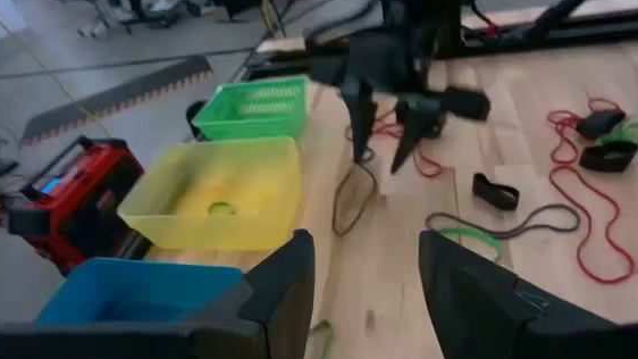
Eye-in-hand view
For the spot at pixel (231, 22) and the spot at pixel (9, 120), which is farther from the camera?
The spot at pixel (231, 22).

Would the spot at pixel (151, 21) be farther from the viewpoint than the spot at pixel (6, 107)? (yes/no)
Yes.

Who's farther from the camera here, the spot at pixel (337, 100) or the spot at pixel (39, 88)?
The spot at pixel (39, 88).

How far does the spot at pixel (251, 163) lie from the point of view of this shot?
0.48 m.

